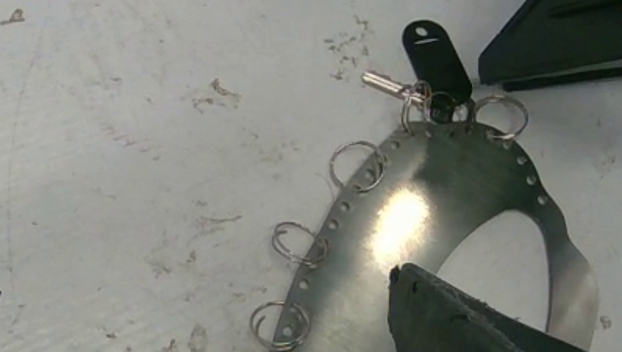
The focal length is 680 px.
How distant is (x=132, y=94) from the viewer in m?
0.283

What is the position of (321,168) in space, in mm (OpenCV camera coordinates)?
(3, -3, 292)

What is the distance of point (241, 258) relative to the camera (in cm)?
26.7

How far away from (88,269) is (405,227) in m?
0.131

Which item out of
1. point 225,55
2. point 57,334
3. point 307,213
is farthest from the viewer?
point 225,55

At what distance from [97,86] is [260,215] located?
0.088 meters

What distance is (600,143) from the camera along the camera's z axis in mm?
337

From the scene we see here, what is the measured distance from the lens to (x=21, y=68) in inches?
10.79

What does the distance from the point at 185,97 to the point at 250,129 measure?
0.031 metres

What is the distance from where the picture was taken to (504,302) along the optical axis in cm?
28.9

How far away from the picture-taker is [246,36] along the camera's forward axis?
310 mm

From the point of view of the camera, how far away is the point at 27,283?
0.239m

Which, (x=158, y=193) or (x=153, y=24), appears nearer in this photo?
(x=158, y=193)

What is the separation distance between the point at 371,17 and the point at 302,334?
157 millimetres

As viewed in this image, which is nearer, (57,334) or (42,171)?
(57,334)

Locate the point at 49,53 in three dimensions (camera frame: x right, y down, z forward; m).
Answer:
(-0.113, -0.053, 0.280)

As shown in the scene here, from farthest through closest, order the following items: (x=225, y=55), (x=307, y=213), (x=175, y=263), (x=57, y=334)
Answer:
(x=225, y=55)
(x=307, y=213)
(x=175, y=263)
(x=57, y=334)

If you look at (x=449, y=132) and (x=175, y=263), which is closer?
(x=175, y=263)

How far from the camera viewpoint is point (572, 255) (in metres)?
0.307

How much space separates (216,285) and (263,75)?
0.325ft

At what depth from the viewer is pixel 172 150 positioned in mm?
277

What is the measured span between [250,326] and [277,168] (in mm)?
68

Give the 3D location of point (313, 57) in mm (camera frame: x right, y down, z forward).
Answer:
(0, -54, 315)
